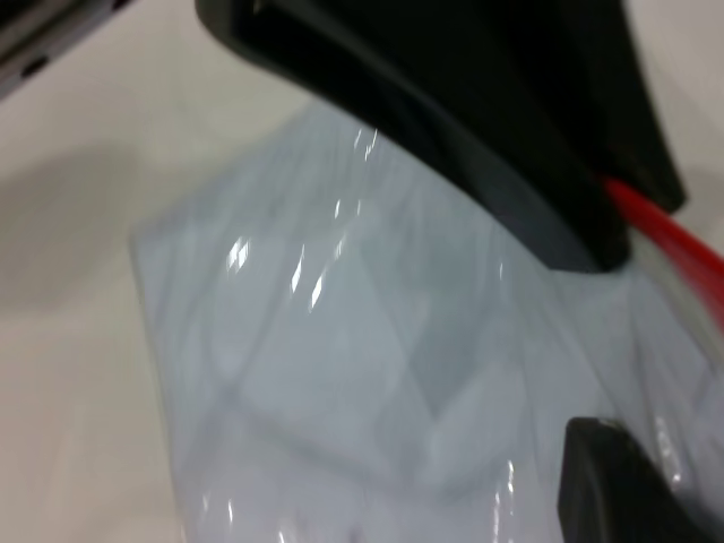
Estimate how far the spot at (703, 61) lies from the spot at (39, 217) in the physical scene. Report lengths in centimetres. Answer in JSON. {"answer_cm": 35.9}
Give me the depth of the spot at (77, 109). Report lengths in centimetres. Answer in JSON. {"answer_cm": 45.7}
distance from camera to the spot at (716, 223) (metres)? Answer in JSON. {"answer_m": 0.237}
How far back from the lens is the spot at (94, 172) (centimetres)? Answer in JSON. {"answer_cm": 41.4}
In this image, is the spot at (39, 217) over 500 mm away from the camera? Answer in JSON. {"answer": false}
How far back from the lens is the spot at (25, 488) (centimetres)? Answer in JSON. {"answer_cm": 32.2}
